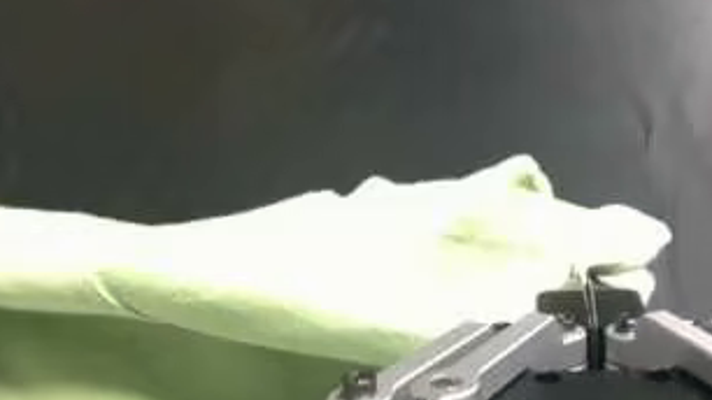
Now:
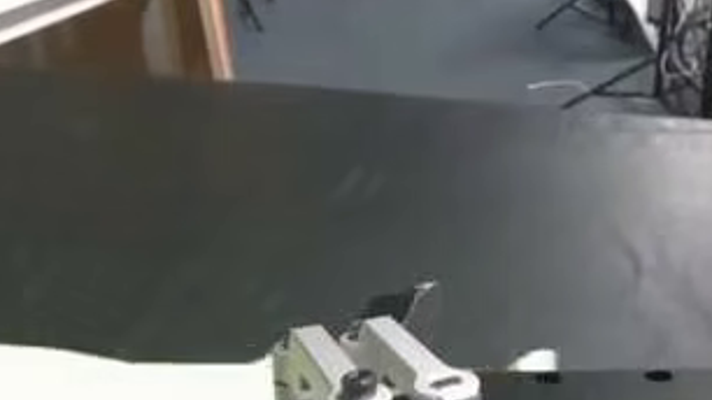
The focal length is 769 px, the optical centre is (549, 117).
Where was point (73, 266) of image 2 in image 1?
[67, 130]
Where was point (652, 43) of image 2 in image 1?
out of view
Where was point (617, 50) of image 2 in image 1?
out of view
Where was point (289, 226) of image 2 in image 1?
[287, 84]
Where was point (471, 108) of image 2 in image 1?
out of view
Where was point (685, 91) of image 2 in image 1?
out of view
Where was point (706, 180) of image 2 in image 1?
out of view
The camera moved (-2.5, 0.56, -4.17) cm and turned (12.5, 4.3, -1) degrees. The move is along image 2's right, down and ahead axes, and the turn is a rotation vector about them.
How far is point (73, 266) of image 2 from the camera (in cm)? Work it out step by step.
Same point in image 1: (67, 130)
Lens distortion: small
Without the rotation = (67, 130) rotated by (-12.5, -4.3, 1) degrees = (-34, 297)
Parallax in x = -34 − 73 = -107 px
Pixels from centre = -34 − 549 = -583 px
Depth = (focal length × move right − pixels from centre × move ahead) ÷ parallax = (769 × (-2.5) − (-583) × (-4.17)) ÷ (-107) = (-1922.5 − 2431.11) ÷ (-107) = -4353.61 ÷ (-107) = 40.7 cm
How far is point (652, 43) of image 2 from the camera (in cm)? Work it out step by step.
Same point in image 1: out of view, so can't triangulate
Estimated depth ≈ 320.8 cm
